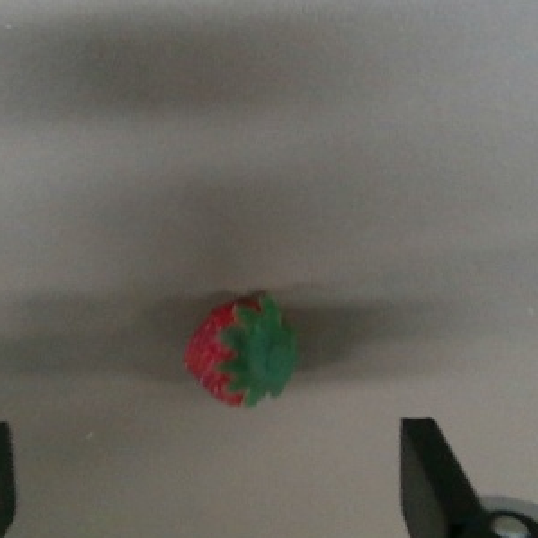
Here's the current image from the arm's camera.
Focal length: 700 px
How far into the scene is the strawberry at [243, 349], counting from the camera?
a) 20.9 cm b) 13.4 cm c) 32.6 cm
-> a)
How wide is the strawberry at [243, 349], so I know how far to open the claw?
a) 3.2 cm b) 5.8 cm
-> a)
